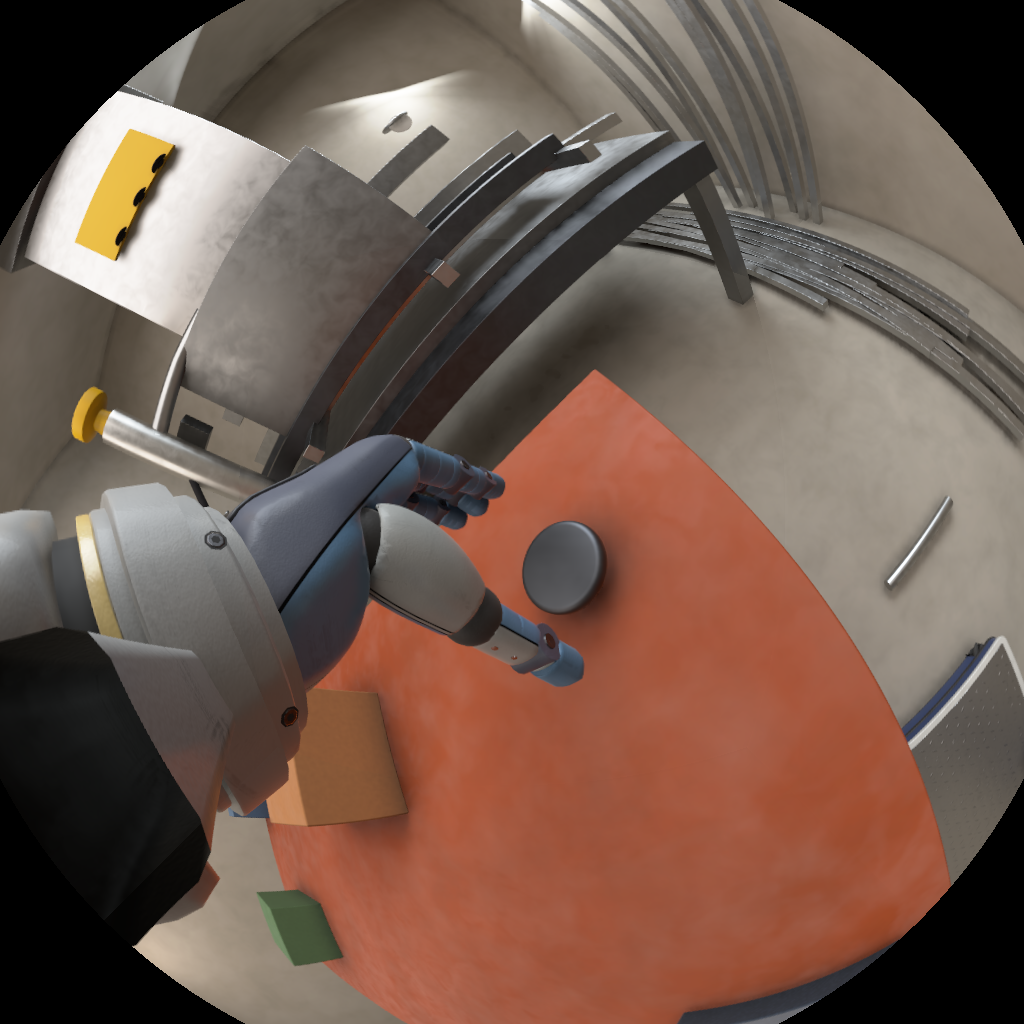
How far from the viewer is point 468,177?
125.8cm

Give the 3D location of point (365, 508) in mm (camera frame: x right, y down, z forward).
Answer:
(-36, -1, 81)

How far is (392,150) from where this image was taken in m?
1.424

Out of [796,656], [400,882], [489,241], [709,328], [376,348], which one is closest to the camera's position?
[796,656]

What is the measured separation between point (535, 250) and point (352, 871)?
56.14 inches

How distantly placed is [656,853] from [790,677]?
117mm

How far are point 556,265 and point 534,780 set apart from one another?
1.080 m

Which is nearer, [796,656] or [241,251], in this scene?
[796,656]

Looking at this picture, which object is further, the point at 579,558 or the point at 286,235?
the point at 286,235

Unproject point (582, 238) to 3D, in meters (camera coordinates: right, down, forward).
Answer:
(0.201, -0.778, 0.762)

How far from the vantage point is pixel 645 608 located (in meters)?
0.174

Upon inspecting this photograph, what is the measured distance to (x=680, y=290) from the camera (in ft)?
4.348

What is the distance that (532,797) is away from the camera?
16.8cm

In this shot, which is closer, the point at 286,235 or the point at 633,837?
the point at 633,837

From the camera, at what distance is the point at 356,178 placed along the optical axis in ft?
1.875

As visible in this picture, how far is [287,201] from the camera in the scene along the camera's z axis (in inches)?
21.11

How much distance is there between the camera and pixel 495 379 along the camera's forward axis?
2.069 meters

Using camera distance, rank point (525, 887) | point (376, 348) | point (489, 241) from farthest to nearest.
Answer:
point (376, 348) → point (489, 241) → point (525, 887)

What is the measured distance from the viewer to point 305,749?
0.679ft

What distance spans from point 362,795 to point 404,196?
10.125 ft

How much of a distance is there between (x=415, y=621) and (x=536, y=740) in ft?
0.512

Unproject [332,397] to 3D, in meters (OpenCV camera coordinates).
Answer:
(-0.588, -0.375, 0.994)

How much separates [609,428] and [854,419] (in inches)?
45.53
